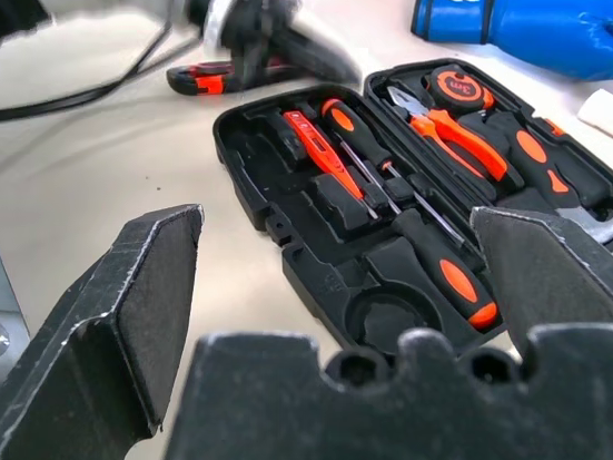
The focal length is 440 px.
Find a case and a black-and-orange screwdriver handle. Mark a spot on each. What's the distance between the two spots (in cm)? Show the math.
Case: at (361, 272), depth: about 28.0 cm
Black-and-orange screwdriver handle: at (452, 275), depth: about 27.7 cm
Gap across the image: about 5.8 cm
Depth gap = 28.0 - 27.7 = 0.3 cm
Total distance = sqrt(gap across the image^2 + depth gap^2) = sqrt(5.8^2 + 0.3^2) = 5.8 cm
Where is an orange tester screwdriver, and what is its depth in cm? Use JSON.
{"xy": [320, 152], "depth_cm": 33.8}
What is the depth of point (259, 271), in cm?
28.7
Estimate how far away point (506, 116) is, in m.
0.40
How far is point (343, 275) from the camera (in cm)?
27.7
